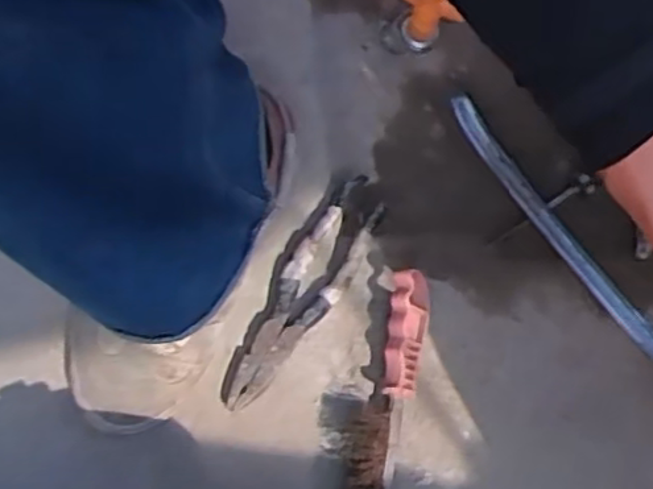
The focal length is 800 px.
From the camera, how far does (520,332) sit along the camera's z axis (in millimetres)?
635

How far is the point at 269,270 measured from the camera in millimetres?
634

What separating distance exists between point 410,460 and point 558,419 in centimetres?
12.0

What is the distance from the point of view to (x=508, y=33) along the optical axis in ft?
1.228

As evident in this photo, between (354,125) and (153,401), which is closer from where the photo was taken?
(153,401)

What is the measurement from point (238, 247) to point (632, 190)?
0.225 metres

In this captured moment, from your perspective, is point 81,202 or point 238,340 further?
point 238,340

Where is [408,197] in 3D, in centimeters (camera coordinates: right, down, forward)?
(6.9, -4.0, 68.1)

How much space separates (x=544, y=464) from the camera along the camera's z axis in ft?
1.957

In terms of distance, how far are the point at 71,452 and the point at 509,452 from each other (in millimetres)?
326

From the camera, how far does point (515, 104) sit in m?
0.718

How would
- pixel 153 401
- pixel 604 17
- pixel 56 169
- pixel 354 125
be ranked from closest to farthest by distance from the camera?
1. pixel 56 169
2. pixel 604 17
3. pixel 153 401
4. pixel 354 125

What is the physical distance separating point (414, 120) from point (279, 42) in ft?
0.452

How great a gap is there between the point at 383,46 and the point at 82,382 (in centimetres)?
39.4

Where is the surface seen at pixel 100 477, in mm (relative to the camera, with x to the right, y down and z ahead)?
(-166, 171, 576)

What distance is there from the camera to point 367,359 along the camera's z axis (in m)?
0.621

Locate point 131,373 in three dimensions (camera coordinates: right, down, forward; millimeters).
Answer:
(-139, 92, 561)

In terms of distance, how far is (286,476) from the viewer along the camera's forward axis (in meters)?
0.576

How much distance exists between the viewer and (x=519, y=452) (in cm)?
59.9

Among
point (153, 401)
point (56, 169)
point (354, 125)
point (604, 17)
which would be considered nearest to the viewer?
point (56, 169)

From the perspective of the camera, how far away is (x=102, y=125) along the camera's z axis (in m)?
0.361

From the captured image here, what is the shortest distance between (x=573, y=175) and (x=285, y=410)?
0.318 meters

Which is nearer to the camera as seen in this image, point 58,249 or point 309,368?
point 58,249
